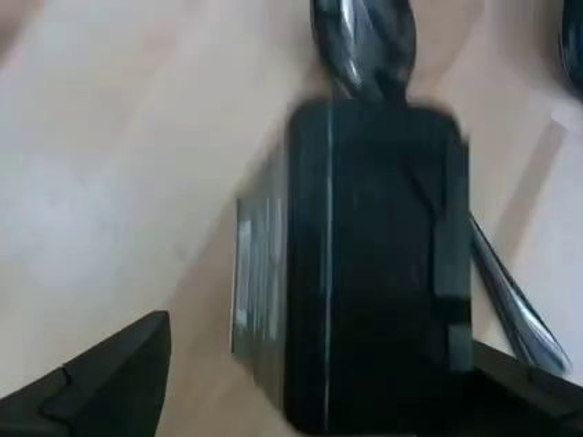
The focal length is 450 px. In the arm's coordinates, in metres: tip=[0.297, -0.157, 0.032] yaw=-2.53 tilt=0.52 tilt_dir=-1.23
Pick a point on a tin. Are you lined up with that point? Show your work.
Tin: pixel (367, 262)
Going straight down, the gripper lands at: (286, 330)
Gap right in the picture: about 0.002 m
Gap up in the picture: about 0.012 m
Picture right, in the arm's axes = (cos(yaw), sin(yaw)) = (cos(-2.53), sin(-2.53)) = (-0.819, -0.574)
Picture up, in the arm's axes = (-sin(yaw), cos(yaw)) = (0.574, -0.819)
Move = gap right * picture right + gap up * picture up = 0.002 * (-0.819, -0.574) + 0.012 * (0.574, -0.819) = (0.005, -0.011) m
Goal = tip + move = (0.297, -0.157) + (0.005, -0.011) = (0.302, -0.168) m
Distance to move = sqrt(0.005^2 + (-0.011)^2) = 0.012 m
Lined up (within 0.02 m)? 0.012 < 0.02, so yes
